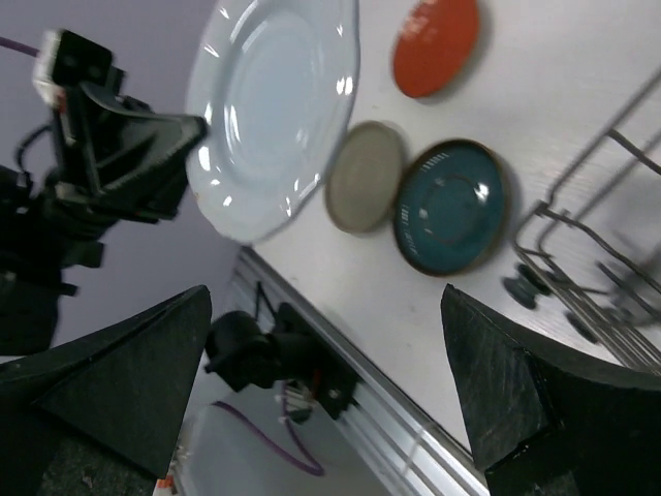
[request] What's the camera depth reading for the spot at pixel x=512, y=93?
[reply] 37.8 centimetres
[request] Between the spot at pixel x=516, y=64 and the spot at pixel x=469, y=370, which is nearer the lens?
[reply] the spot at pixel x=469, y=370
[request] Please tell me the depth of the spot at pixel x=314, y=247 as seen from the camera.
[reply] 60.2 centimetres
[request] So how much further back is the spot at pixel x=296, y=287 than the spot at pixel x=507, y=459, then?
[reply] 53.7 centimetres
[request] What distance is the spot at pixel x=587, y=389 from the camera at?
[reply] 6.1 centimetres
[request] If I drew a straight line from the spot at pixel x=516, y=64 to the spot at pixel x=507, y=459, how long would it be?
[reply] 38.3 centimetres
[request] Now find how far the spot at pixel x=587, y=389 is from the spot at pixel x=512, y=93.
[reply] 37.8 centimetres
